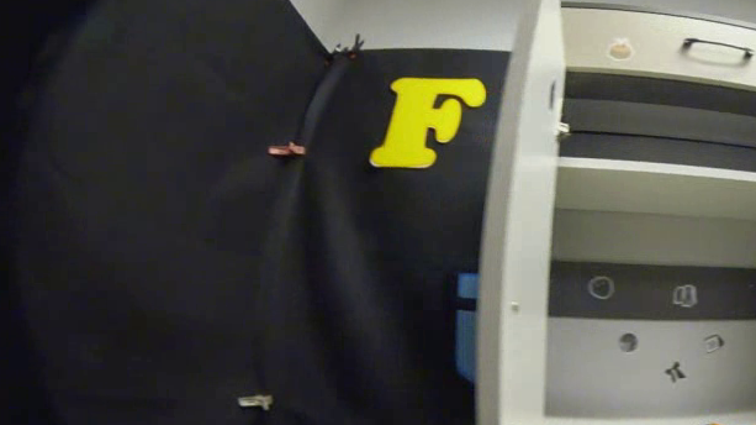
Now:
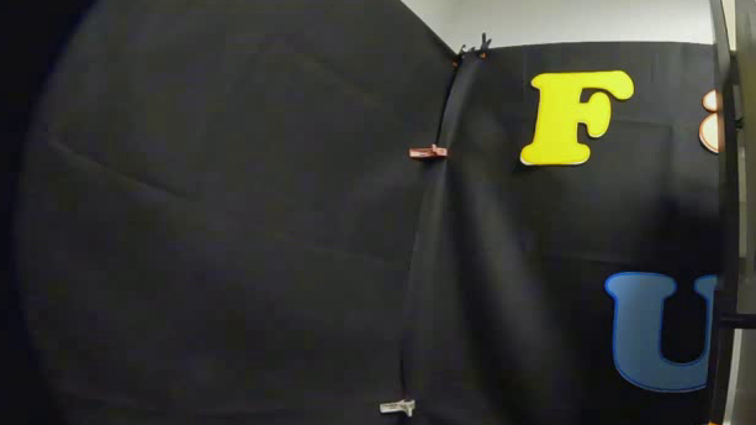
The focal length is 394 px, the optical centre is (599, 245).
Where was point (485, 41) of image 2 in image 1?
[358, 42]
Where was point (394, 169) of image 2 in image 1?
[253, 166]
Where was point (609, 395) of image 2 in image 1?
[445, 393]
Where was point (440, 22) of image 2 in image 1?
[321, 22]
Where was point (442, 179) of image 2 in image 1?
[297, 177]
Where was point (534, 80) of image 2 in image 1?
[394, 84]
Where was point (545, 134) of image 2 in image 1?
[396, 137]
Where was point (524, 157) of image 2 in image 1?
[373, 159]
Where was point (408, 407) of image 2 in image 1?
[265, 401]
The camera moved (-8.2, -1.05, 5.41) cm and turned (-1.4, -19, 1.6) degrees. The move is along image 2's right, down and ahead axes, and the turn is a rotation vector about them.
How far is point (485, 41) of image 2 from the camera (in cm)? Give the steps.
In image 1: (358, 42)
Lens distortion: too large to triangulate
Estimated depth: about 97.1 cm
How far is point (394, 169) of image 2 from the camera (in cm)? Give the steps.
In image 1: (253, 166)
Lens distortion: too large to triangulate
Estimated depth: about 77.8 cm
